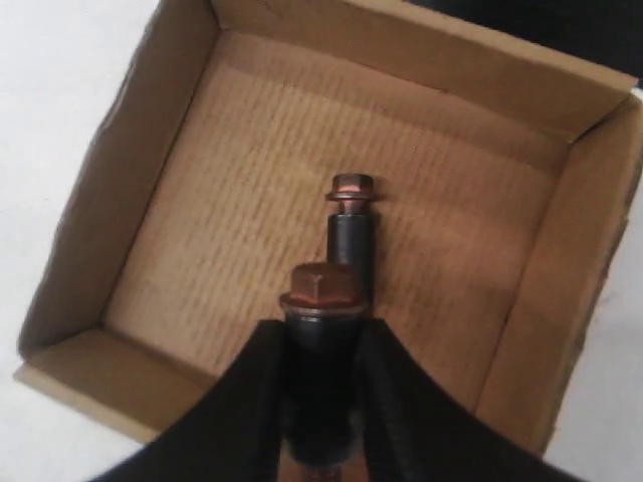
(1) Of the cardboard box at <423, 50> and the spot at pixel <307, 463>, which one is farther from the camera?
Solution: The cardboard box at <423, 50>
(2) How far would I have to move to get from the spot at pixel <307, 463> to the cardboard box at <423, 50> in a straight line in inches?
Solution: Approx. 5.1 in
(3) please estimate depth for the spot at pixel <273, 313>
I need it in inches.
Solution: Approx. 7.6 in
(4) farther from camera: the spot at pixel <386, 355> or the spot at pixel <547, 145>?
Solution: The spot at pixel <547, 145>
(5) Give the depth of the spot at pixel <16, 357> relative to the camera. I need it in inches.
Solution: Approx. 7.9 in
(6) Say the depth of the spot at pixel <457, 432>. I need it in inches.
Solution: Approx. 2.8 in
(7) please estimate depth for the spot at pixel <427, 140>
I need it in inches.
Solution: Approx. 7.7 in
(8) Next, the distance between the spot at pixel <457, 432> and the spot at pixel <273, 313>. I need it in inches.
Solution: Approx. 5.0 in
